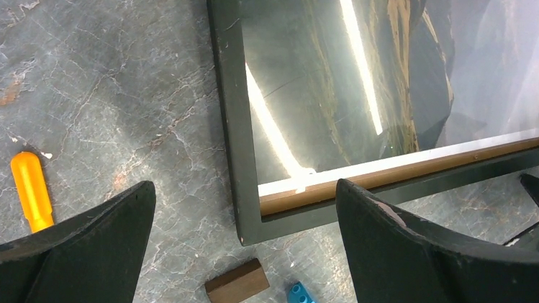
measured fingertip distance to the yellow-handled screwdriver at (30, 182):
18 cm
